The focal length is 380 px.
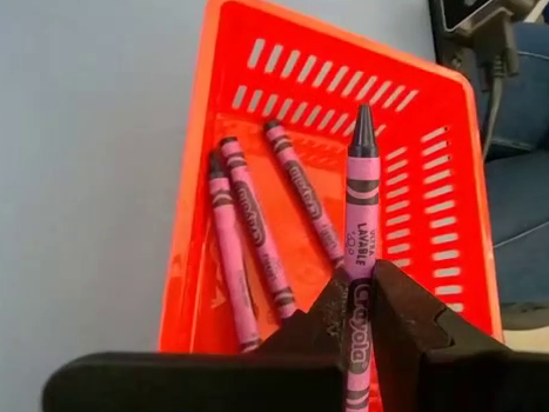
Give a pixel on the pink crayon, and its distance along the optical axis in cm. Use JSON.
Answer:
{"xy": [359, 244], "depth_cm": 9.1}

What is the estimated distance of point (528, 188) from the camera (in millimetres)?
412

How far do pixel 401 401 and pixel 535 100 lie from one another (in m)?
0.54

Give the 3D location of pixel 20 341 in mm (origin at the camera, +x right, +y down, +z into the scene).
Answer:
(-83, 45, 131)

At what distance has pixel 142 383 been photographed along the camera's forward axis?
3.7 cm

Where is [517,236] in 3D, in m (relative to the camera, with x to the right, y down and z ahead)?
(0.264, 0.032, 0.389)

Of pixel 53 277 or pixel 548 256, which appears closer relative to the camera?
pixel 53 277

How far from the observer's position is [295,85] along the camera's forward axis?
6.26 inches

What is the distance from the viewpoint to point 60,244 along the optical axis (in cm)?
14.3

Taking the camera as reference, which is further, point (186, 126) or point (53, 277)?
point (186, 126)

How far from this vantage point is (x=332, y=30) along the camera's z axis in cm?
13.9

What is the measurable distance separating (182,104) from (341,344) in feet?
0.47

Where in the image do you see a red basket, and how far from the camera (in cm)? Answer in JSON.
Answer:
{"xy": [444, 150], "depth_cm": 15.6}

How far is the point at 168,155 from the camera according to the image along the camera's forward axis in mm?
166

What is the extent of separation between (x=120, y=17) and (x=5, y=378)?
0.488 ft

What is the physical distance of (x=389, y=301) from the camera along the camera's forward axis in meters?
0.07

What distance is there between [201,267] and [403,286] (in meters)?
0.09

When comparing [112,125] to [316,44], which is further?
[112,125]

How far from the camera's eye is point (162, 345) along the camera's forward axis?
92 mm
